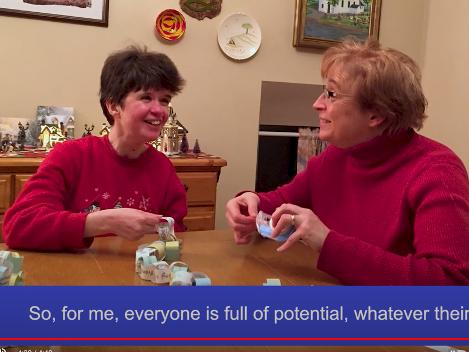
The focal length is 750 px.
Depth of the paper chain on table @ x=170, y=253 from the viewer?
It's about 1.73 m away.
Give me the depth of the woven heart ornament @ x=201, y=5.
Roughly 3.41 m.
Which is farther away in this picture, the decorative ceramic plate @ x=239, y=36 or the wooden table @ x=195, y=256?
The more distant is the decorative ceramic plate.
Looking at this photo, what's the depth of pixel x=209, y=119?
Maybe 3.50 m.
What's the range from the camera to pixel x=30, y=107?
It's roughly 3.15 m from the lens.
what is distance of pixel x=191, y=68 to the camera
Roughly 3.43 m from the viewpoint.
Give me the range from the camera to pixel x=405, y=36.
3.94 m from the camera.
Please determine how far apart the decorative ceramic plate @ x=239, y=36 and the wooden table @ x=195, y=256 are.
About 1.90 m, straight-line.
